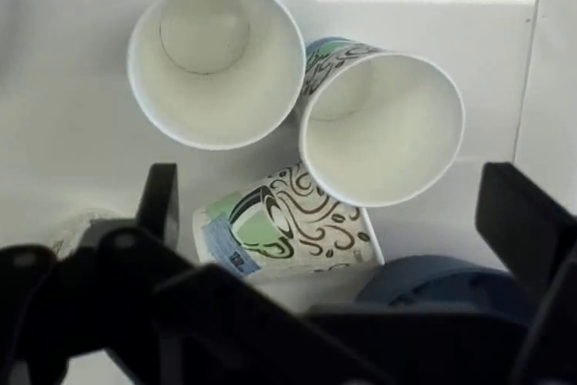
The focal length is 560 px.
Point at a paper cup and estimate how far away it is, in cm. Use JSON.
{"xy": [278, 232], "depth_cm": 36.7}
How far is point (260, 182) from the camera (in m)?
0.396
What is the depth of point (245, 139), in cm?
29.2
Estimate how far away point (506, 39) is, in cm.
40.4
